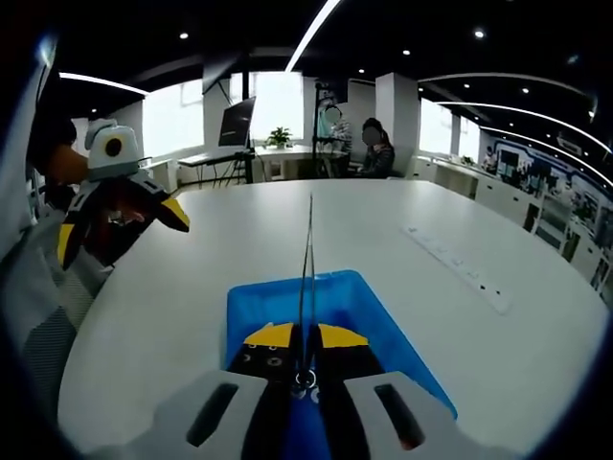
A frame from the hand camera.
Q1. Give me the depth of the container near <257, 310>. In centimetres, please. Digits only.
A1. 17

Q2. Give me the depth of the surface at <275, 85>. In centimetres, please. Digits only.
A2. 346

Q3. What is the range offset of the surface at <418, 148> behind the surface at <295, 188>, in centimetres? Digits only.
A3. 331

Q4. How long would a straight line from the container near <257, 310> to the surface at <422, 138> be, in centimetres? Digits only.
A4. 555

